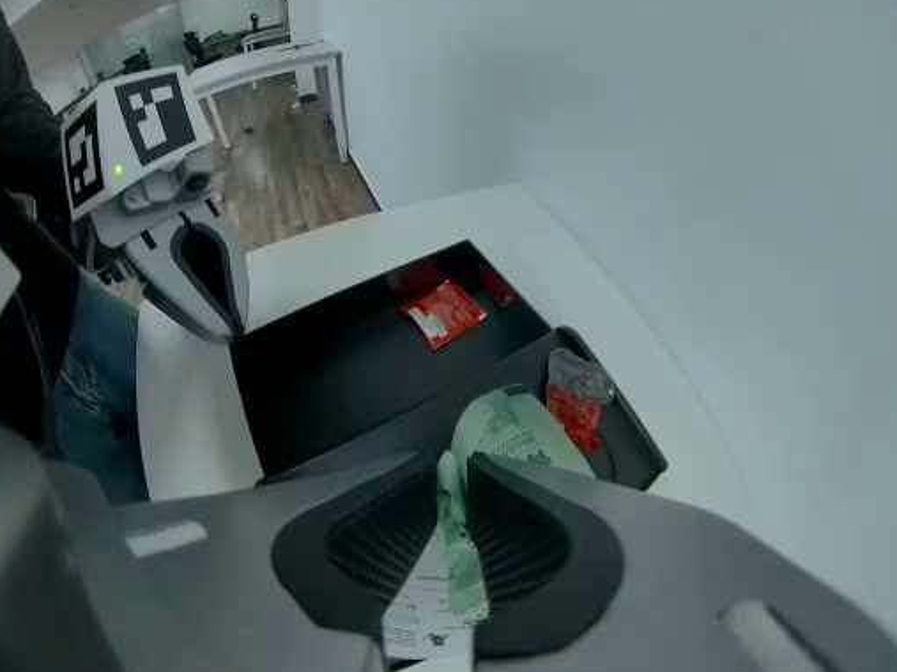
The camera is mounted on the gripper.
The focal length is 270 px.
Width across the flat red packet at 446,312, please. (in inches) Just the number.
2.6

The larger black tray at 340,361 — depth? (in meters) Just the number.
0.241

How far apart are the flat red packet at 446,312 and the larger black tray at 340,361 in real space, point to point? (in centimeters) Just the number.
11.6

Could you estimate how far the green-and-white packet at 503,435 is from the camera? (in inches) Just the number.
4.3

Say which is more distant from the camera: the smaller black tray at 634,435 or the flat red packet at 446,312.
flat red packet

